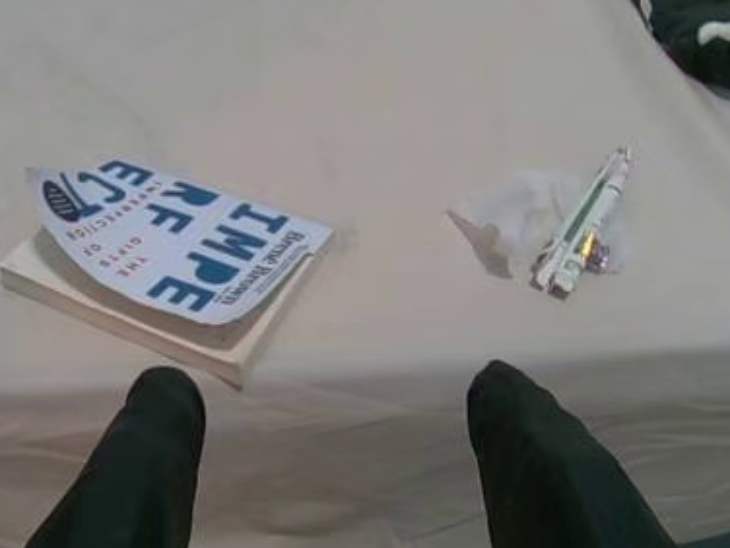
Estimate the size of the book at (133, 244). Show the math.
Physical span ≈ 18.5 cm
Opposite edges: (36, 203), (286, 308)
Span in the image = √((286 − 36)² + (308 − 203)²) = 271 px
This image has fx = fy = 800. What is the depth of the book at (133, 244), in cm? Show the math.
Distance = focal length × physical span ÷ span in the image = 800 × 18.5 ÷ 271 = 54.6 cm
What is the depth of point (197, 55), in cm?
75.3
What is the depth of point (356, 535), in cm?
61.9
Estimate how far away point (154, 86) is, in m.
0.722
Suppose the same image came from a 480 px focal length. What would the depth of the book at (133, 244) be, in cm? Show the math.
Distance = focal length × physical span ÷ span in the image = 480 × 18.5 ÷ 271 = 32.8 cm
